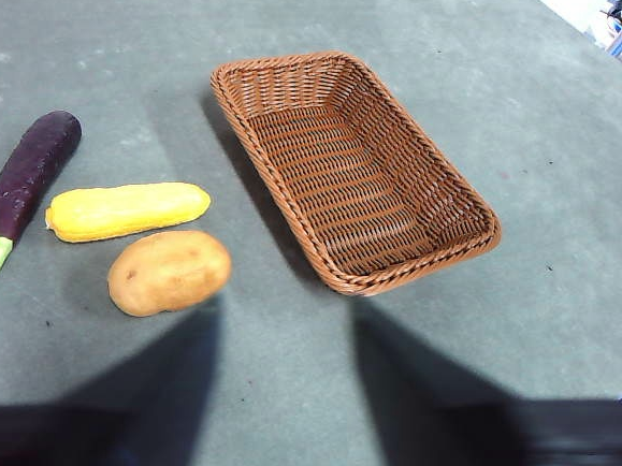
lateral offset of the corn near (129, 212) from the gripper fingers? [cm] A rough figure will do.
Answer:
Left 13 cm.
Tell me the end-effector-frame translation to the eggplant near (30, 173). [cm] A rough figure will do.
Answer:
Left 21 cm, down 4 cm, forward 28 cm.
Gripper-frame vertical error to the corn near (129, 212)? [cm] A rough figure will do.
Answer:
Down 7 cm.
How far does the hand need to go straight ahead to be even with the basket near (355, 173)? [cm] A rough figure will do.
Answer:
39 cm.
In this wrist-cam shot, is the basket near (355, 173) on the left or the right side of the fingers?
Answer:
Right.
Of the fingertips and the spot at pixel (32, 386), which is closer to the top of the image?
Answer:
The fingertips.
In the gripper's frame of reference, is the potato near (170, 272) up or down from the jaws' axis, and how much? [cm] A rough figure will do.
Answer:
Down 10 cm.
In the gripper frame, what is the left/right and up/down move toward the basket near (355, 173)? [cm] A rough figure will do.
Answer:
Right 7 cm, down 8 cm.
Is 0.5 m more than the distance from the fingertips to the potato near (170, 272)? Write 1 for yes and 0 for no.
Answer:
1
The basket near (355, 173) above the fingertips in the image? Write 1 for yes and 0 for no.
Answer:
1.
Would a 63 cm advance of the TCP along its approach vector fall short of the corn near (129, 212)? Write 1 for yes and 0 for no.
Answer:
0
